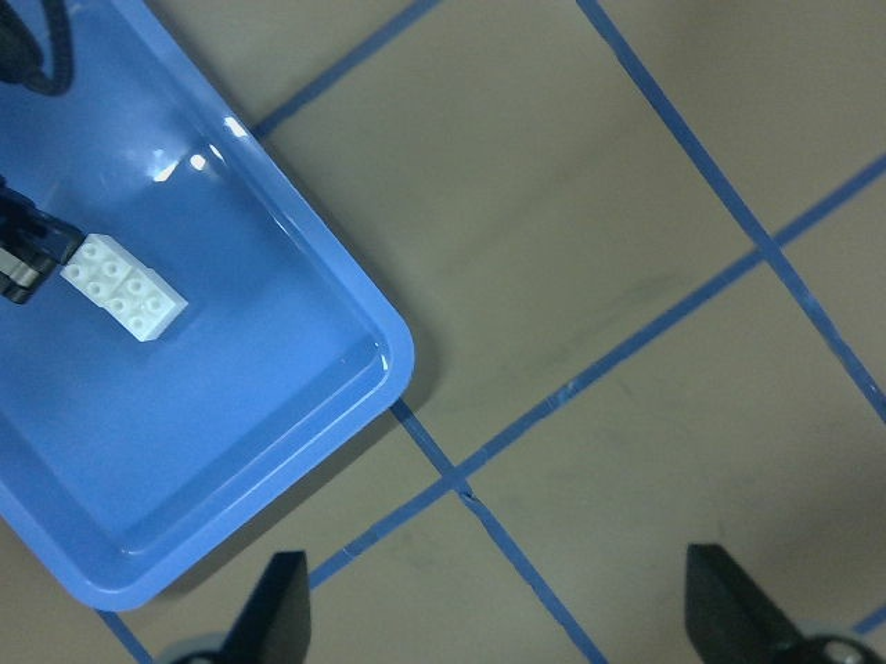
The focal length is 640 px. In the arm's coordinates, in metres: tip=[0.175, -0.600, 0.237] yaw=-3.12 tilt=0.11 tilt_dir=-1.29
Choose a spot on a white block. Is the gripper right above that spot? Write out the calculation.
White block: at (103, 270)
Where the gripper would land: (478, 423)
Error right in the image ≈ -0.219 m
Error up in the image ≈ 0.098 m
Image right, in the arm's axes = (cos(yaw), sin(yaw)) = (cos(-3.12), sin(-3.12)) = (-1.000, -0.022)
Image up, in the arm's axes = (-sin(yaw), cos(yaw)) = (0.022, -1.000)
Move = error right × image right + error up × image up = -0.219 × (-1.000, -0.022) + 0.098 × (0.022, -1.000) = (0.221, -0.093) m
Goal = tip + move = (0.175, -0.600) + (0.221, -0.093) = (0.396, -0.693) m
Distance to move = √(0.221² + (-0.093)²) = 0.240 m
Lined up (within 0.02 m)? 0.240 ≥ 0.02, so no
